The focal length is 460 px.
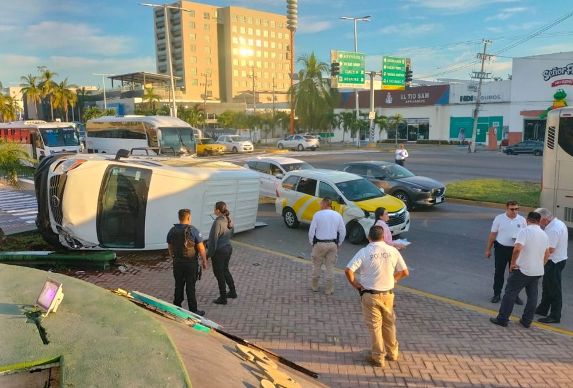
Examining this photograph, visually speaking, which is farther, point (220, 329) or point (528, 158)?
point (528, 158)

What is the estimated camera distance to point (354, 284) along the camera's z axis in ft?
17.5

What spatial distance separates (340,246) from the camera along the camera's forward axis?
10914 mm

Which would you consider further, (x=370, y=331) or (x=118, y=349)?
(x=370, y=331)

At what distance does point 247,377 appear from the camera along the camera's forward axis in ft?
9.07

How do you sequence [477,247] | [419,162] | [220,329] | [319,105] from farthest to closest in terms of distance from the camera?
[319,105], [419,162], [477,247], [220,329]

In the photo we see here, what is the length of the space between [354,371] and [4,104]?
77879 mm

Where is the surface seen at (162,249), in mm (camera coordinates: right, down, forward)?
(-2726, 1210, 10023)

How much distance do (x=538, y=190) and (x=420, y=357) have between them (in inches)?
589

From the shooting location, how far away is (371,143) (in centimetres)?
5097

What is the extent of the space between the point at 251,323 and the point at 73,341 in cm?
448

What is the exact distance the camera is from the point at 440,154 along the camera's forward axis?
4012cm

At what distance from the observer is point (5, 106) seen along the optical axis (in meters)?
68.9

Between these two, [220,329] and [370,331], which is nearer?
[220,329]

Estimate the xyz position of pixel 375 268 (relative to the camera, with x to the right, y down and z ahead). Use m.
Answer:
(1.03, 0.86, 5.25)

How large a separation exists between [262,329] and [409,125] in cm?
5691

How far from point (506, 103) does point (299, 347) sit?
5033 cm

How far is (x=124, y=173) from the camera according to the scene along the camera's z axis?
926cm

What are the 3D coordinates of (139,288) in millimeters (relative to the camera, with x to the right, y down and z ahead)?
(-2616, 1680, 8125)

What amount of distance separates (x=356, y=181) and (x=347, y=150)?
3551 centimetres

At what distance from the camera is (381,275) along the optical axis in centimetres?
524

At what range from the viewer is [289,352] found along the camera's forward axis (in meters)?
5.73

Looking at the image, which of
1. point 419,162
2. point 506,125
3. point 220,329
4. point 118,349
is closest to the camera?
point 118,349
